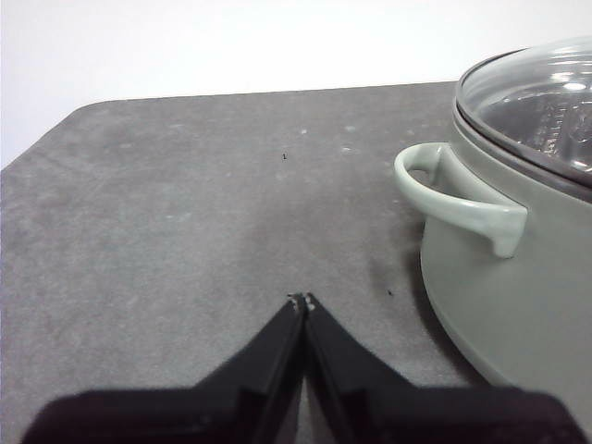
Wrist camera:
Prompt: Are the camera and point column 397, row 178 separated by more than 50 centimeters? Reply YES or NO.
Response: NO

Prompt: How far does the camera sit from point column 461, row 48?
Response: ~71.9 centimeters

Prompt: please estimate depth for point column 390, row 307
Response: ~29.0 centimeters

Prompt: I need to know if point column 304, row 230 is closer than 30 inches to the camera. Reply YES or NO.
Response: YES

